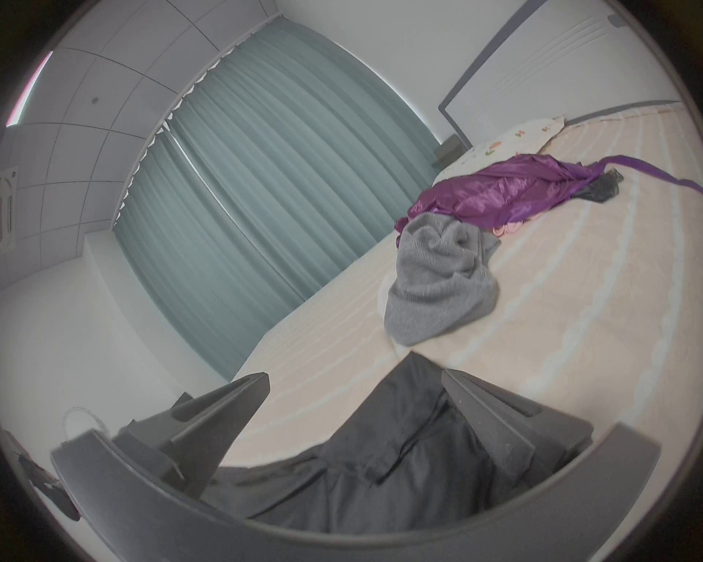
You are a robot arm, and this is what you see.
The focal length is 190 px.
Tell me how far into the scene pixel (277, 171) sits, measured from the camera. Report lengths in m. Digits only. 1.303
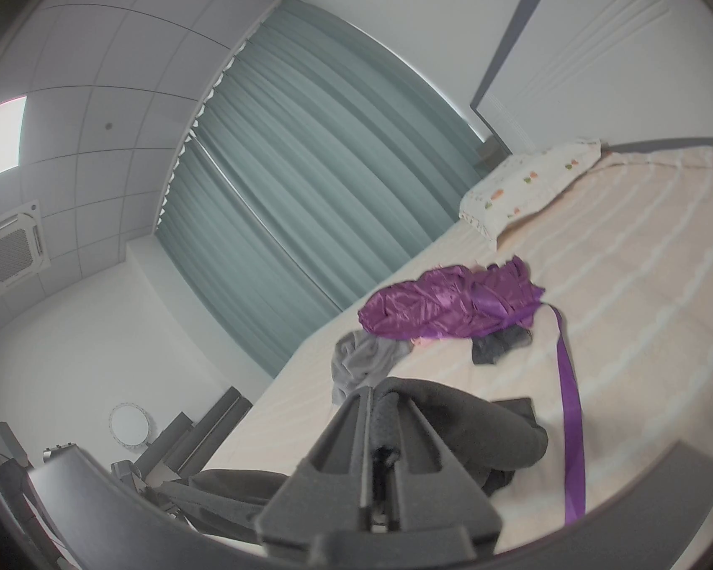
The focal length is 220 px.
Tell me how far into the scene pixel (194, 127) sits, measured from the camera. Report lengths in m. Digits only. 1.673
